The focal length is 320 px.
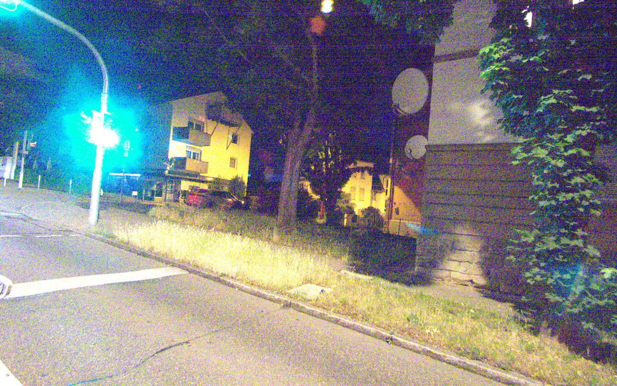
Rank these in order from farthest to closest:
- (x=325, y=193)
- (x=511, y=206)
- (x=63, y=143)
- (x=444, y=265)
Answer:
1. (x=63, y=143)
2. (x=325, y=193)
3. (x=444, y=265)
4. (x=511, y=206)

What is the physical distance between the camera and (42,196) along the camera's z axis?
52.2 feet

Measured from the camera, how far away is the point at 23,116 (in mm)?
22107

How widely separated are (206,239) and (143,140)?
28.4m

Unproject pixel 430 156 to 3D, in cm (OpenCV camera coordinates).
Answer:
(278, -101, 729)

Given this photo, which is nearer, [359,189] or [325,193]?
[325,193]

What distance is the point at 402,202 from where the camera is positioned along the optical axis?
2146cm

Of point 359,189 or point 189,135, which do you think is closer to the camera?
point 189,135

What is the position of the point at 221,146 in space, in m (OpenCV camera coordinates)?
(-9.61, -5.75, 34.52)

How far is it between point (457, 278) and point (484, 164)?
2397 mm

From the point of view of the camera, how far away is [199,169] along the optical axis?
3065cm

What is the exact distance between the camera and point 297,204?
1220 centimetres

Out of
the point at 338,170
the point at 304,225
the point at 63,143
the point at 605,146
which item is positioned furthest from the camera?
the point at 63,143

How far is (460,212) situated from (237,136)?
33.0 metres

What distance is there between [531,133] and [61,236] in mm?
9434

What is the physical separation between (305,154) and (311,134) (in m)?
0.89

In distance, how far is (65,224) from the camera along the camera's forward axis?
357 inches

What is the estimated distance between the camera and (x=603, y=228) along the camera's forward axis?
18.8ft

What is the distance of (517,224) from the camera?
640 centimetres

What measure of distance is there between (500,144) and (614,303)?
3679 millimetres

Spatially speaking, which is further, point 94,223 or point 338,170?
point 338,170

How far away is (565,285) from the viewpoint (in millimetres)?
3671

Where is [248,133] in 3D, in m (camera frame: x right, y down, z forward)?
(-7.33, -7.93, 38.01)
